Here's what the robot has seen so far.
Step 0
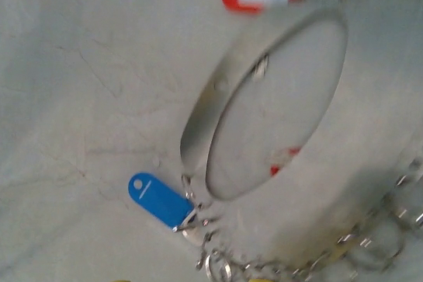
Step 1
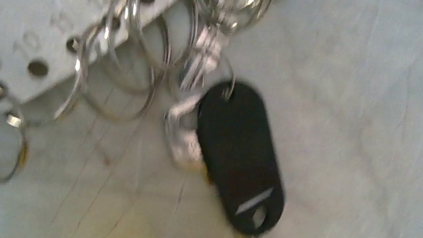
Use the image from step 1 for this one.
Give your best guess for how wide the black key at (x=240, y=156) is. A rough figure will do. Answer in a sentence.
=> Side to side, the width of the black key at (x=240, y=156) is about 2 cm.
